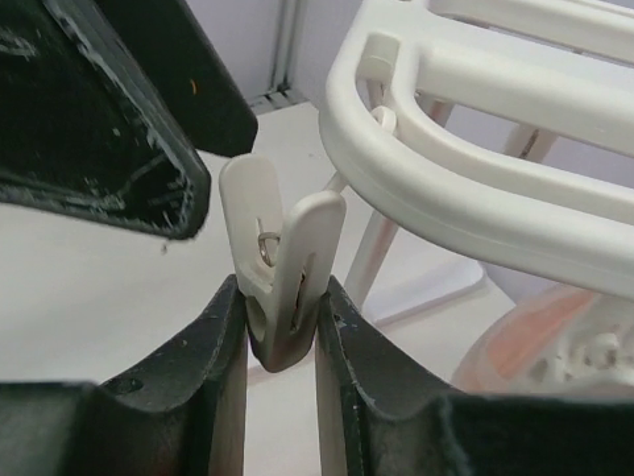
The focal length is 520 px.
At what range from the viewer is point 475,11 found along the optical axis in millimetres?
169

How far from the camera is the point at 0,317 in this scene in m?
0.472

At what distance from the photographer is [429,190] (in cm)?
9.6

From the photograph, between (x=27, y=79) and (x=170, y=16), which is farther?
(x=170, y=16)

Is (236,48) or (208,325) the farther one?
(236,48)

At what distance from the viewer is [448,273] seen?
0.607m

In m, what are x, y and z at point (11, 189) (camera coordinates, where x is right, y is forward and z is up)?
(-0.049, 0.081, 0.008)

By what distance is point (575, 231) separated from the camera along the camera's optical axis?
3.88 inches

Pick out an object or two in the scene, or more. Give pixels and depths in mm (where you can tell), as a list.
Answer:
- hanger [509,165]
- white peg [282,252]: 106 mm

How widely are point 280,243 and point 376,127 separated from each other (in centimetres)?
3.0

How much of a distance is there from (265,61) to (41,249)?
456 mm

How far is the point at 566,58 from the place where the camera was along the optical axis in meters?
0.133

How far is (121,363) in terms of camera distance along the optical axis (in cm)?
46.7

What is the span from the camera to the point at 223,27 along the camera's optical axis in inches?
28.32

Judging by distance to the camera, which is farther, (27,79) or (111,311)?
(111,311)

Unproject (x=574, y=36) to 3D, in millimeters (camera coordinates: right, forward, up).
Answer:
(85, 170, 67)

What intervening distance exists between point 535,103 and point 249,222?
0.077 meters
